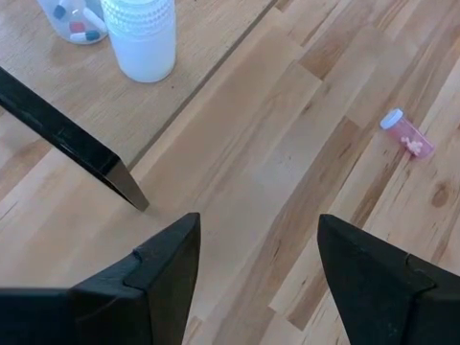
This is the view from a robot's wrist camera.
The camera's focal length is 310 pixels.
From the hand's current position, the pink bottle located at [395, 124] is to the right.
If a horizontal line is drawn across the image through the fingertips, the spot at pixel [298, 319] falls below it.
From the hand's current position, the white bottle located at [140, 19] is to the left.
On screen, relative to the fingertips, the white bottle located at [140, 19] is higher.
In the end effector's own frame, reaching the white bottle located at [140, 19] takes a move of 52mm left, 73mm up and 50mm forward.
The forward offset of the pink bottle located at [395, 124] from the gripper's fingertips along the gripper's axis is 278mm.
